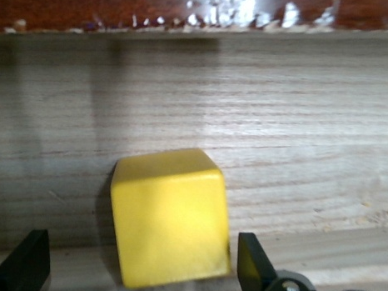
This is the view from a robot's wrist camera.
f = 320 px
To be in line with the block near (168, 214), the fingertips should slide 1 cm to the right.
